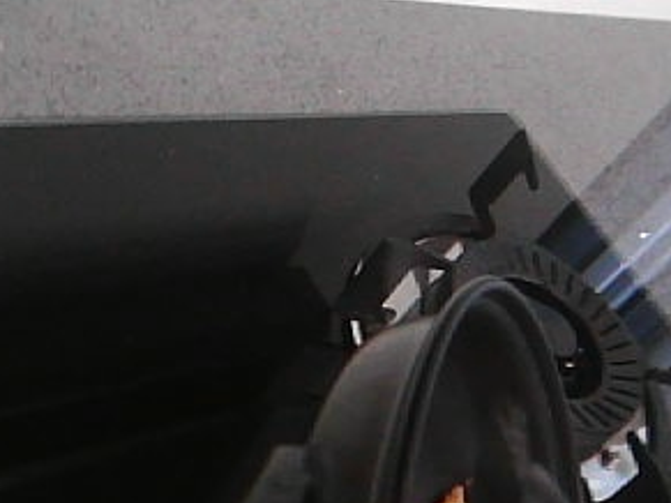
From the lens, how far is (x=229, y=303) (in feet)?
1.569

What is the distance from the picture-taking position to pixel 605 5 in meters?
0.875

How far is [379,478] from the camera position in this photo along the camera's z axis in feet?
0.455

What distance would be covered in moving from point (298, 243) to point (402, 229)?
0.234 ft

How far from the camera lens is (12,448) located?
0.379 m

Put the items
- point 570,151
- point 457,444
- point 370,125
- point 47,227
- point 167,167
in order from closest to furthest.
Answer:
point 457,444, point 47,227, point 167,167, point 370,125, point 570,151

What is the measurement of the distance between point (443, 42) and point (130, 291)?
352 mm

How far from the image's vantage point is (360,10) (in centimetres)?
70.3

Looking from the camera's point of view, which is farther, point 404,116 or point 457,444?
point 404,116

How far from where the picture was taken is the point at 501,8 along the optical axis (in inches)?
31.74

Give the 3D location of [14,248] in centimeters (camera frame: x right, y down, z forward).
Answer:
(-12.1, -0.1, 43.9)

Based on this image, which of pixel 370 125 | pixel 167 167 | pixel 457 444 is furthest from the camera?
pixel 370 125

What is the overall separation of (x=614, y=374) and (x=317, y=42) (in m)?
0.260

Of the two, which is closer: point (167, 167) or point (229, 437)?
point (229, 437)

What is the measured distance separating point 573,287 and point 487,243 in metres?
0.051

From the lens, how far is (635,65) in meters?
0.875

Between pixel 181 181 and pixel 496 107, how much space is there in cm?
26.9

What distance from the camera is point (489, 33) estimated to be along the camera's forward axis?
77.5 centimetres

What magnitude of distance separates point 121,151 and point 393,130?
17.9cm

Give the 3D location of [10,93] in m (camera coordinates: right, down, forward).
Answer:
(-0.138, -0.067, 0.497)

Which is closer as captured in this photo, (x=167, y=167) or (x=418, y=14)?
(x=167, y=167)

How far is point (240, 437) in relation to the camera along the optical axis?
0.430m

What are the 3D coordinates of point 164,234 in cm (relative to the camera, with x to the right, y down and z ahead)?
(-7.2, -0.7, 48.7)
